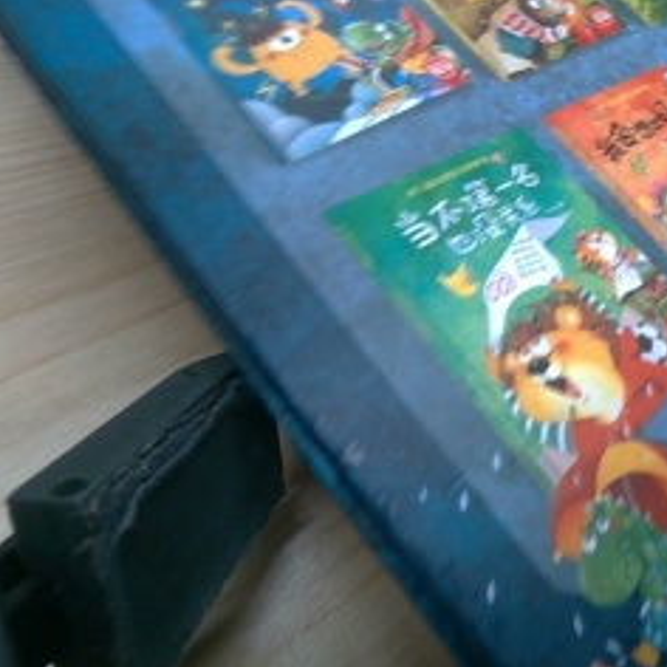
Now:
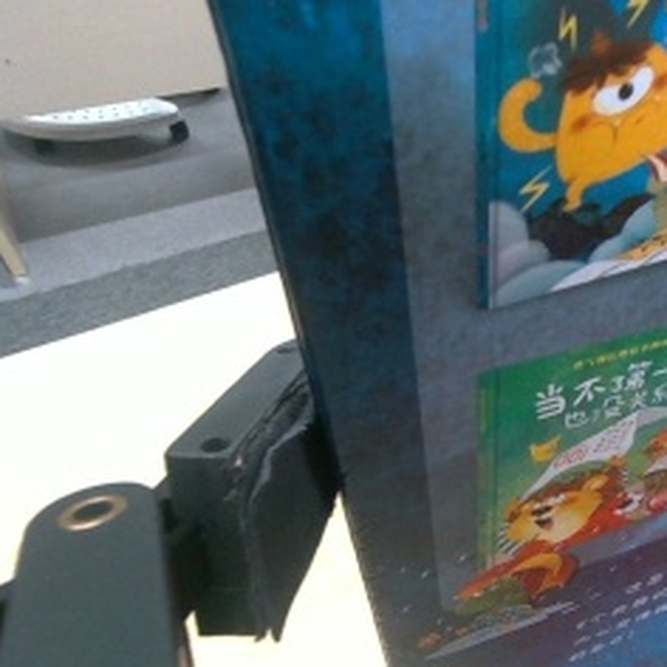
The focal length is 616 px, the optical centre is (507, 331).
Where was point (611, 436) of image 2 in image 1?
moved
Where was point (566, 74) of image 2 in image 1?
moved
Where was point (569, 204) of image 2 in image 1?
moved
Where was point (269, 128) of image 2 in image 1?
on the gripper
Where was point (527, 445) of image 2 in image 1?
moved
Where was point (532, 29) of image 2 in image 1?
moved
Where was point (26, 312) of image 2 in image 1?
out of view
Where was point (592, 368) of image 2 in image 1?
moved
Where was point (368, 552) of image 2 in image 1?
on the gripper
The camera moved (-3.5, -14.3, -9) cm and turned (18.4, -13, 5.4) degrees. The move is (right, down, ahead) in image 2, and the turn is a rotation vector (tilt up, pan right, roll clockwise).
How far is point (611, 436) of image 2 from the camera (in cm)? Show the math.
In image 1: it moved, so can't triangulate
Depth by eye ≈ 9.1 cm
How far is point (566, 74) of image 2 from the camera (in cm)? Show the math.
In image 1: it moved, so can't triangulate
Depth by eye ≈ 5.7 cm
